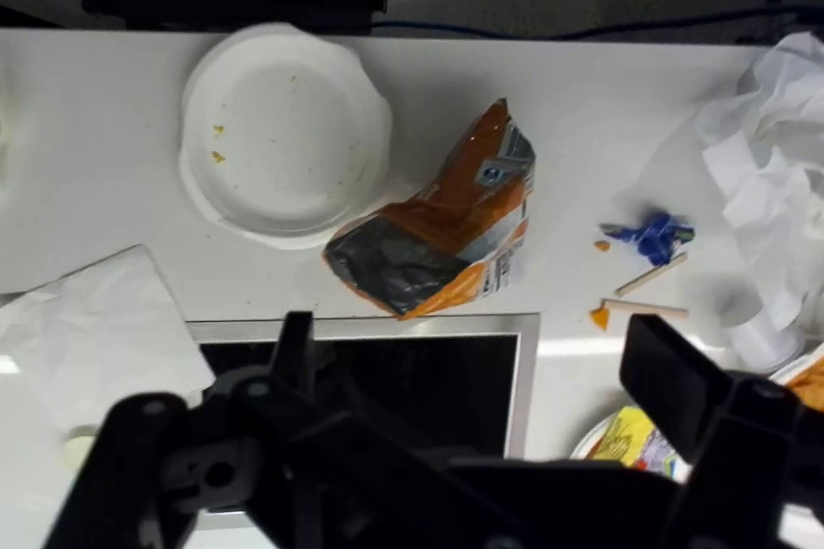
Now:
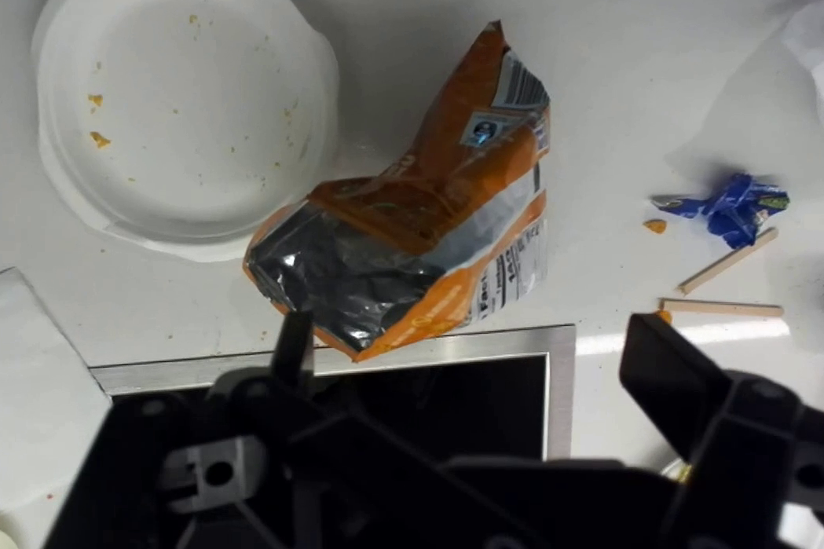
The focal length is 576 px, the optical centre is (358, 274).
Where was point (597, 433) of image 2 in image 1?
[551, 395]
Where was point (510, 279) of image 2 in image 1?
[503, 273]
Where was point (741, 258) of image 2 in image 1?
[660, 273]
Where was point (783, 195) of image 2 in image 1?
[691, 230]
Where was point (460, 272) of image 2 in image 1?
[478, 264]
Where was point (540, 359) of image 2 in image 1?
[513, 337]
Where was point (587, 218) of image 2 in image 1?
[554, 237]
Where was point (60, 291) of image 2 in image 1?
[173, 263]
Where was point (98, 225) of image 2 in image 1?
[212, 217]
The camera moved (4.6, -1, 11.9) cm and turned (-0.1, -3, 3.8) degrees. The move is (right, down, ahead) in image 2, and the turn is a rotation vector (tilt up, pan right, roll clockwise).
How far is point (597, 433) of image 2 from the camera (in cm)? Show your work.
In image 1: (551, 395)
Lens distortion: small
Without the rotation = (551, 395) rotated by (0.1, 3, -3.8) degrees = (593, 382)
Disparity in y = 382 - 433 = -51 px
Pixels from centre = 382 - 274 = 108 px
Depth = (focal length × move down - pixels from centre × move ahead) / disparity = (576 × (-1) - 108 × 11.9) / (-51) = (-576 - 1285.2) / (-51) = -1861.2 / (-51) = 36.5 cm
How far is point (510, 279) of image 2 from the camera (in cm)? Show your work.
In image 1: (503, 273)
Lens distortion: small
Without the rotation = (503, 273) rotated by (0.1, 3, -3.8) degrees = (535, 261)
Disparity in x = 535 - 510 = 25 px
Pixels from centre = 535 - 358 = 177 px
Depth = (focal length × move right - pixels from centre × move ahead) / disparity = (576 × 4.6 - 177 × 11.9) / 25 = (2649.6 - 2106.3) / 25 = 543.3 / 25 = 21.7 cm
